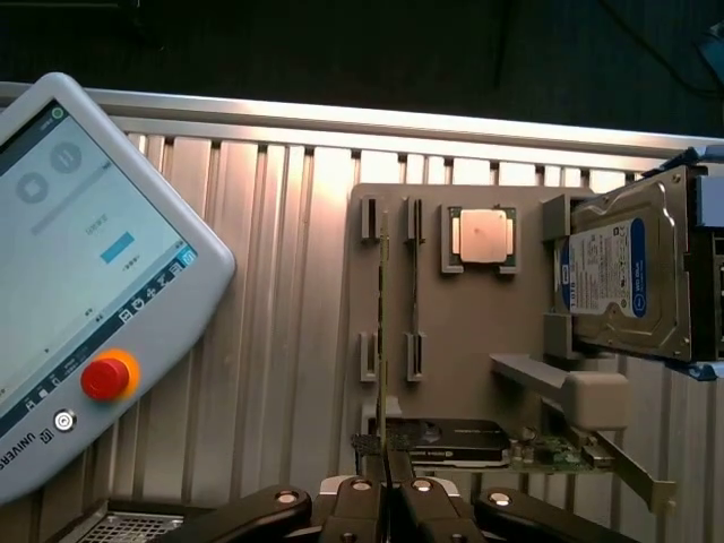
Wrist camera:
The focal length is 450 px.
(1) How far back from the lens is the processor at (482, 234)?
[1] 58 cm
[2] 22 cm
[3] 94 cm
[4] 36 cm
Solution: 4
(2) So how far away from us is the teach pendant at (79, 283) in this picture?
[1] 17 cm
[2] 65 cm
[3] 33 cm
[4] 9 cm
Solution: 3
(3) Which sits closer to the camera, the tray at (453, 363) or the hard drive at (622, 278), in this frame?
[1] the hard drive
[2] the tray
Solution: 1
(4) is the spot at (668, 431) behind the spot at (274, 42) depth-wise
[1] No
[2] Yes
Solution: 1
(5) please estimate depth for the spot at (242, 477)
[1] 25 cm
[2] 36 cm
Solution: 2
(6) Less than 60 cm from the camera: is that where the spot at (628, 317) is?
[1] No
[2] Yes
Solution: 2
